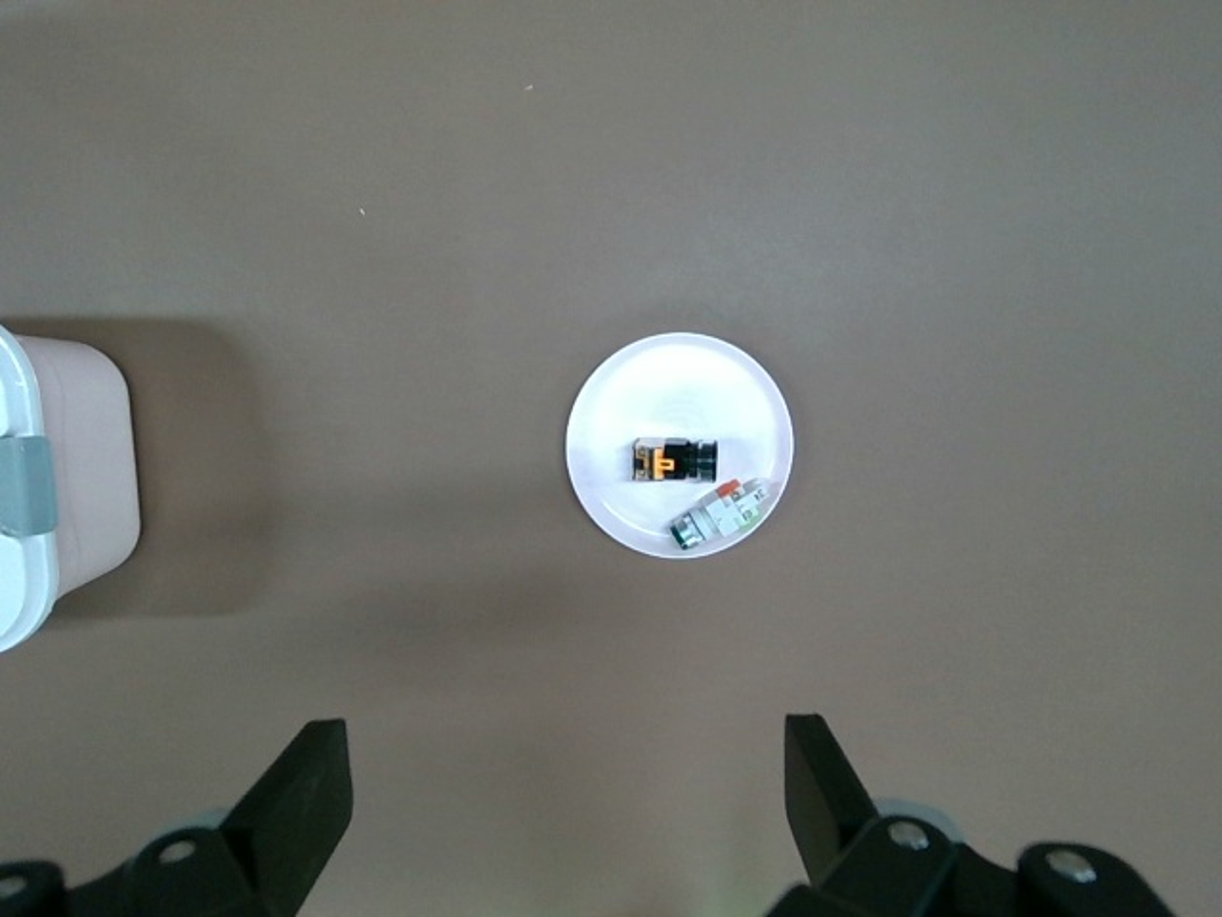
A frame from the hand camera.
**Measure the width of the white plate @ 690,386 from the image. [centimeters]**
Roughly 18.4 cm.

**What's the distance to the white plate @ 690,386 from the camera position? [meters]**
About 0.610 m from the camera.

